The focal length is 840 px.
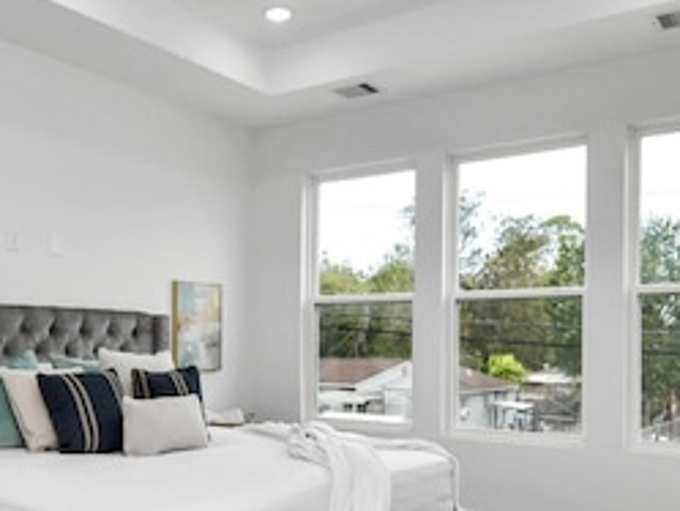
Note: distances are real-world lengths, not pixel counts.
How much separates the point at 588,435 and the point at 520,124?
178 cm

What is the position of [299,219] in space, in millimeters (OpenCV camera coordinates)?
(-292, -226, 5688)

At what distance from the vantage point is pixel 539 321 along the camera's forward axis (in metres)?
4.86

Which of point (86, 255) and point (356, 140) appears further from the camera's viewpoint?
point (356, 140)

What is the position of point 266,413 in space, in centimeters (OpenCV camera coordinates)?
(-52, 110, 568)

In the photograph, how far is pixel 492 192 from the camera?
16.8 ft

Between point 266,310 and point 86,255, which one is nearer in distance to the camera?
point 86,255

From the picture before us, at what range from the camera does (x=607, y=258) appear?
460cm

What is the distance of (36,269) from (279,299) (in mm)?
1812

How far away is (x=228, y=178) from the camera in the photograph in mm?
5714

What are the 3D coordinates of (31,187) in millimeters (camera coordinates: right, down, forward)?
(-1637, -354, 4367)

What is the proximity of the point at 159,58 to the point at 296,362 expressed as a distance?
2164mm

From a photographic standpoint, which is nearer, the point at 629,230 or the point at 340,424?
the point at 629,230

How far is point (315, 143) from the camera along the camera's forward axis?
5.68 m

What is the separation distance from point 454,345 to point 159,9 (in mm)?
2537

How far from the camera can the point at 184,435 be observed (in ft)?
11.0

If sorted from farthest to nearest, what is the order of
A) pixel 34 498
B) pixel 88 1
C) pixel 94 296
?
pixel 94 296
pixel 88 1
pixel 34 498

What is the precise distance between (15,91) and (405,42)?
6.78 feet

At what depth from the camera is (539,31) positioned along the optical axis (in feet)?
13.9

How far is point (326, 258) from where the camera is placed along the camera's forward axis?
5697 mm

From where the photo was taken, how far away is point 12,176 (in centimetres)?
428

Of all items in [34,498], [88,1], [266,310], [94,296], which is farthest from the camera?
[266,310]

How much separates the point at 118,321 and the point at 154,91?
1433mm
